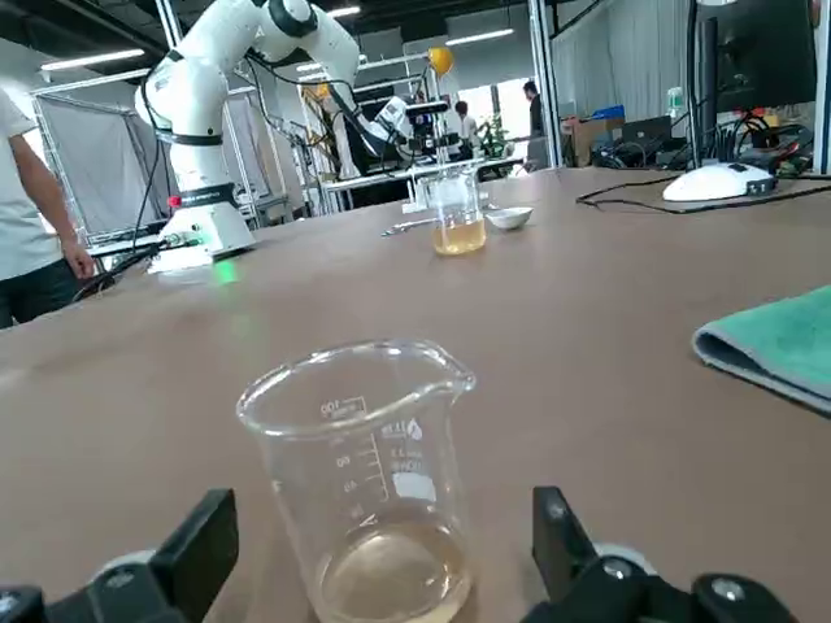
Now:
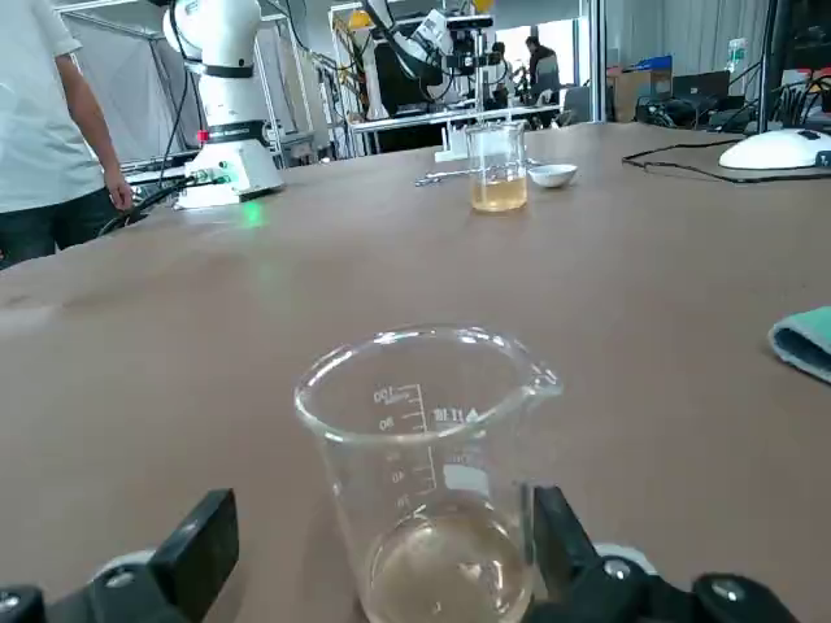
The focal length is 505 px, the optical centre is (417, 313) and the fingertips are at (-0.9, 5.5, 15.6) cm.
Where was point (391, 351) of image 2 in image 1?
[329, 368]
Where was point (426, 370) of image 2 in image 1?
[366, 383]
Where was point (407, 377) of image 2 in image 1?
[349, 391]
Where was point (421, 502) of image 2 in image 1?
[373, 511]
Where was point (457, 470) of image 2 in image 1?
[406, 478]
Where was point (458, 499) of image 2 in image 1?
[409, 506]
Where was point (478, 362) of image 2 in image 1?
[407, 371]
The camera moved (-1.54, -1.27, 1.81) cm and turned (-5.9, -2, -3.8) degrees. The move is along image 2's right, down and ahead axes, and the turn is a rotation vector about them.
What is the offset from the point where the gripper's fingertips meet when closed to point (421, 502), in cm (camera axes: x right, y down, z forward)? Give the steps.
In image 1: (373, 511)
Lens distortion: small
With the camera's turn undone = (373, 511) rotated by (5.9, 2, 3.8) degrees = (381, 450)
Parallax in y = 450 - 502 = -52 px
Pixels from centre = 450 - 313 = 137 px
Depth = (focal length * move down - pixels from centre * move ahead) / parallax = (505 * (-1.27) - 137 * 1.81) / (-52) = (-641.35 - 247.97) / (-52) = -889.32 / (-52) = 17.1 cm
Right of the camera = (x - centre x) * depth / focal length = (421 - 417) * 17.1 / 505 = 0.1 cm
Down from the camera = (y - centre y) * depth / focal length = (502 - 313) * 17.1 / 505 = 6.4 cm
From the fingertips = (right, down, depth) - fingertips = (0.1, 6.4, 17.1) - (-0.9, 5.5, 15.6) = (1.0, 0.9, 1.5) cm
Between the fingers? maybe
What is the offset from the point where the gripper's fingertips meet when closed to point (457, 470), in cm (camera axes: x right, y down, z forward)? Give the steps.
In image 1: (406, 478)
Lens distortion: small
With the camera's turn undone = (406, 478) rotated by (5.9, 2, 3.8) degrees = (415, 422)
Parallax in y = 422 - 470 = -48 px
Pixels from centre = 422 - 313 = 109 px
Depth = (focal length * move down - pixels from centre * move ahead) / parallax = (505 * (-1.27) - 109 * 1.81) / (-48) = (-641.35 - 197.29) / (-48) = -838.64 / (-48) = 17.5 cm
Right of the camera = (x - centre x) * depth / focal length = (457 - 417) * 17.5 / 505 = 1.4 cm
Down from the camera = (y - centre y) * depth / focal length = (470 - 313) * 17.5 / 505 = 5.4 cm
From the fingertips = (right, down, depth) - fingertips = (1.4, 5.4, 17.5) - (-0.9, 5.5, 15.6) = (2.3, -0.1, 1.9) cm
Between the fingers? no
